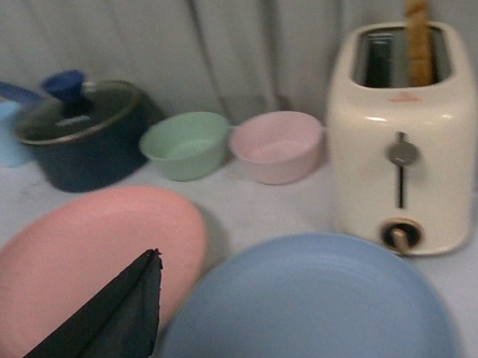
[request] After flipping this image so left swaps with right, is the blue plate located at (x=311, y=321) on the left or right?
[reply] Left
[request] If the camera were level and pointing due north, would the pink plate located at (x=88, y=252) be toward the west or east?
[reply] West
